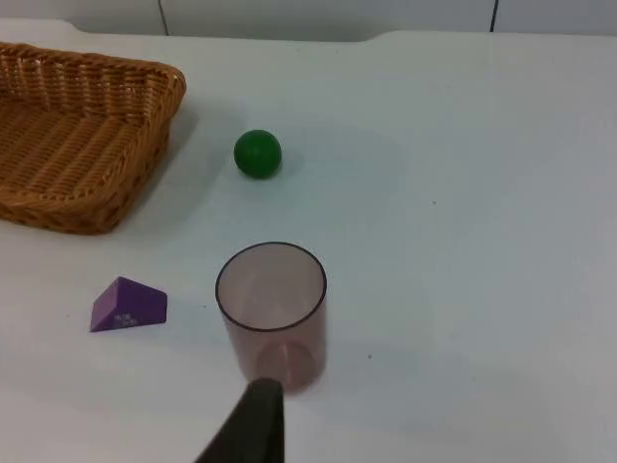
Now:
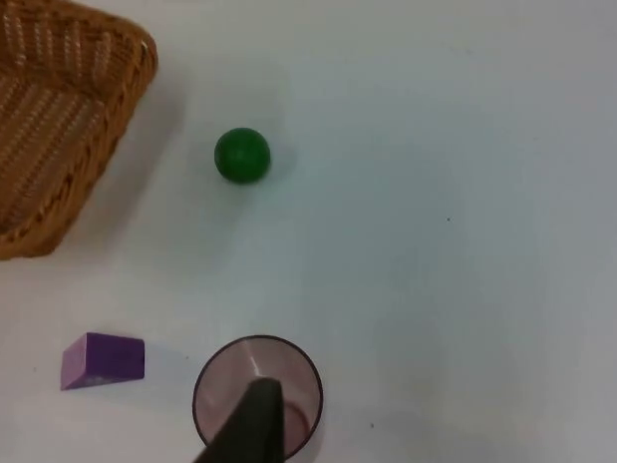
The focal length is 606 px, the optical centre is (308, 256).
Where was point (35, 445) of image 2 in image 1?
[63, 376]
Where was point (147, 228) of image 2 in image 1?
[172, 211]
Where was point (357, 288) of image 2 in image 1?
[357, 255]
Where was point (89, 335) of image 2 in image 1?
[120, 279]
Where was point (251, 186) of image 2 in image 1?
[264, 181]
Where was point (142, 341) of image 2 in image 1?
[165, 294]
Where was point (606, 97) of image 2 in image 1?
[567, 118]
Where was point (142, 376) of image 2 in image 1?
[164, 321]
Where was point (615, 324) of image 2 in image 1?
[586, 281]
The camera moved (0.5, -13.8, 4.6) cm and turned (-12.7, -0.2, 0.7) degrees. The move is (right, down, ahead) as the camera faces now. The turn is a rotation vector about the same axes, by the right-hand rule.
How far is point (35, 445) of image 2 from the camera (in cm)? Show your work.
Same point in image 1: (63, 376)
Lens distortion: small
Corrected for the turn = (63, 376) rotated by (12.7, 0.2, -0.7) degrees = (71, 243)
Shift in y = 243 - 445 = -202 px
Pixels from centre = 243 - 256 = -13 px
Depth = (focal length * move down - pixels from centre * move ahead) / shift = (606 * (-13.8) - (-13) * 4.6) / (-202) = (-8362.8 - (-59.8)) / (-202) = -8303 / (-202) = 41.1 cm
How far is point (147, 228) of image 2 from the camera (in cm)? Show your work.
Same point in image 1: (172, 211)
Lens distortion: small
Corrected for the turn = (172, 211) rotated by (12.7, 0.2, -0.7) degrees = (167, 73)
Shift in y = 73 - 228 = -155 px
Pixels from centre = 73 - 256 = -183 px
Depth = (focal length * move down - pixels from centre * move ahead) / shift = (606 * (-13.8) - (-183) * 4.6) / (-155) = (-8362.8 - (-841.8)) / (-155) = -7521 / (-155) = 48.5 cm
